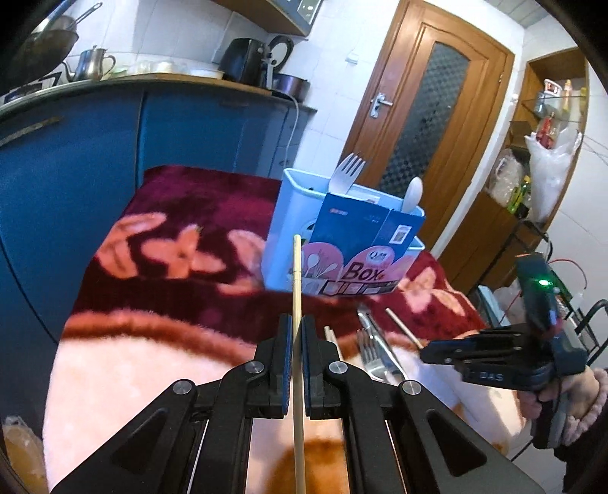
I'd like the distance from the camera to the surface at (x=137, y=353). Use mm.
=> 140mm.
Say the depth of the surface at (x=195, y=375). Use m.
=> 0.147m.
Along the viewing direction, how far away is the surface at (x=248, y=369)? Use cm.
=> 7.7cm.
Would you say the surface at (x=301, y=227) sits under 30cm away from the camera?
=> Yes.
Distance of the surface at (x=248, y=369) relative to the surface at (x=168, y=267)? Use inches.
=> 8.0in.
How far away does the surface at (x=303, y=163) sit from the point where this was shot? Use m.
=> 1.542m.
